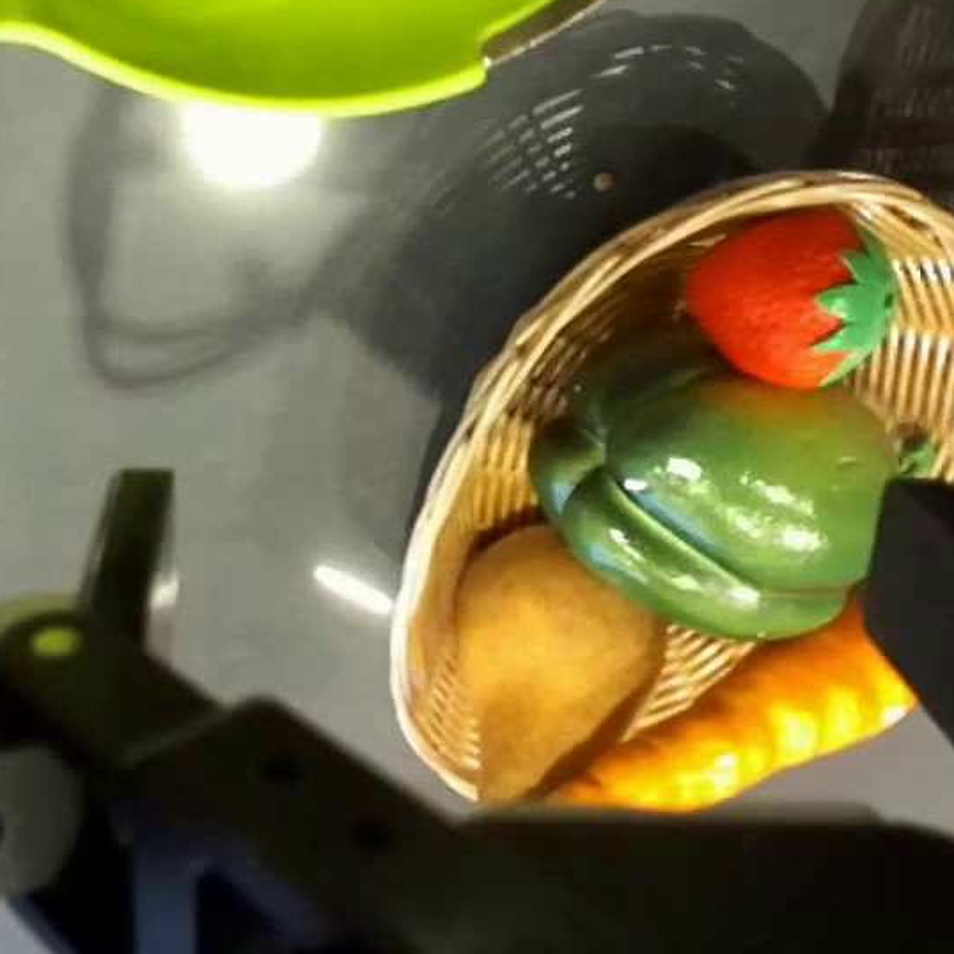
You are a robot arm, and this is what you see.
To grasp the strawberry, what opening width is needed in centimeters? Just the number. 4.5
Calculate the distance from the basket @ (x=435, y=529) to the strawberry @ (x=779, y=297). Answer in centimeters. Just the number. 10.7
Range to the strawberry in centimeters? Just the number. 32.1
